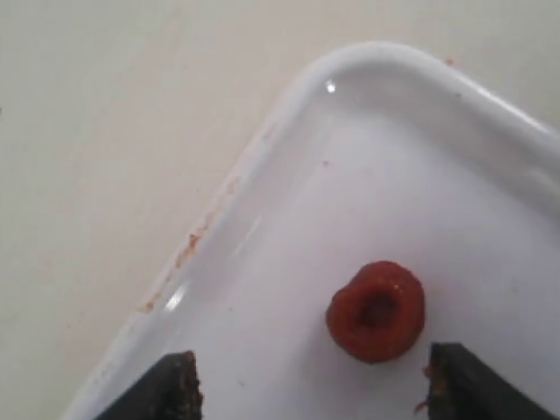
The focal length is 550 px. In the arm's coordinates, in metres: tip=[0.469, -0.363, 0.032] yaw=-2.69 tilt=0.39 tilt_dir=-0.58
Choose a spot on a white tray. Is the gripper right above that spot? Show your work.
White tray: at (387, 156)
Spot straight below the gripper: (333, 353)
Offset right in the picture ≈ 0.013 m
Offset up in the picture ≈ 0.057 m
Picture right, in the arm's axes = (cos(yaw), sin(yaw)) = (cos(-2.69), sin(-2.69)) = (-0.900, -0.436)
Picture up, in the arm's axes = (-sin(yaw), cos(yaw)) = (0.436, -0.900)
Move = offset right × picture right + offset up × picture up = 0.013 × (-0.900, -0.436) + 0.057 × (0.436, -0.900) = (0.013, -0.057) m
New position = tip + move = (0.469, -0.363) + (0.013, -0.057) = (0.482, -0.420) m
Distance to move = √(0.013² + (-0.057)²) = 0.058 m
Lined up (within 0.02 m)? 0.058 ≥ 0.02, so no
